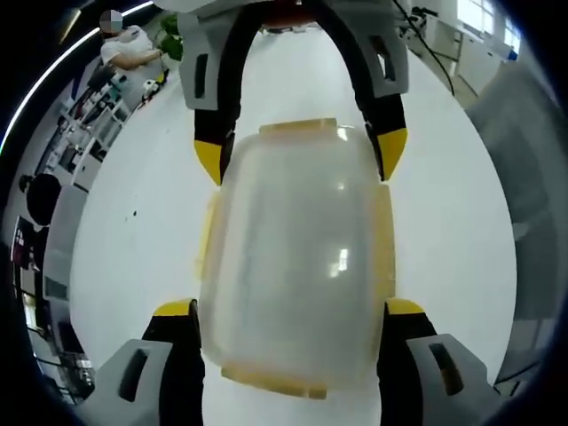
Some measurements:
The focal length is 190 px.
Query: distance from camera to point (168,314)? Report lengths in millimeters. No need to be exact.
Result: Roughly 73 mm.
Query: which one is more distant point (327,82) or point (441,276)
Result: Point (327,82).
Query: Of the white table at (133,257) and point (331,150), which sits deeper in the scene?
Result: The white table at (133,257).
